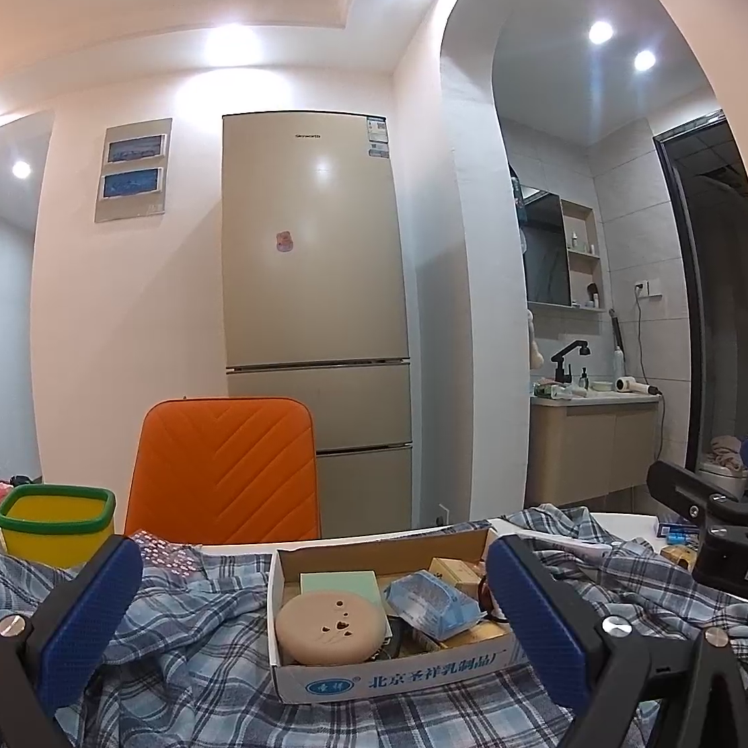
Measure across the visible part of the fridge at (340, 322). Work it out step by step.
Physical size ≈ 51.5 cm
Edges: (224, 328), (405, 320)
Apparent size = √((405 − 224)² + (328 − 320)²) = 181 px
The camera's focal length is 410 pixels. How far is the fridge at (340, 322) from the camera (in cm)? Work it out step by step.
Distance from the camera = focal length × physical size / apparent size = 410 × 51.5 / 181 = 116.7 cm
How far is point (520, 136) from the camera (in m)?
1.666
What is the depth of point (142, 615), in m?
0.288
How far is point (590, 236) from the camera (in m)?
1.732
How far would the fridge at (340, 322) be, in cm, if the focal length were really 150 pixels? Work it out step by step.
Distance from the camera = focal length × physical size / apparent size = 150 × 51.5 / 181 = 42.7 cm
